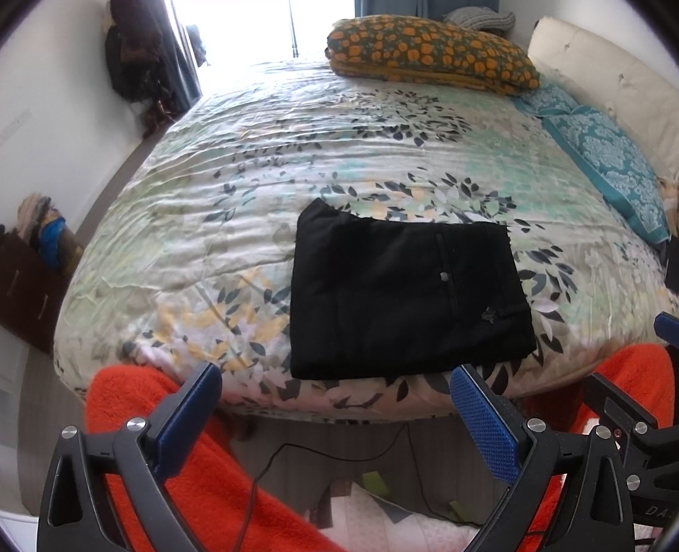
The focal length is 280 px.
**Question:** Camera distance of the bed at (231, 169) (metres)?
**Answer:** about 0.581 metres

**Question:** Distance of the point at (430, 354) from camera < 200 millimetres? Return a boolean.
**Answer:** false

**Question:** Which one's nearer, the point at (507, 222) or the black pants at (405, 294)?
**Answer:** the black pants at (405, 294)

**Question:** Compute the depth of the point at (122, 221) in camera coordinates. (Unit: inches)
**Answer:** about 20.5 inches

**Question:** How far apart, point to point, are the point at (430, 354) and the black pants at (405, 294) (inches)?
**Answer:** about 3.0 inches

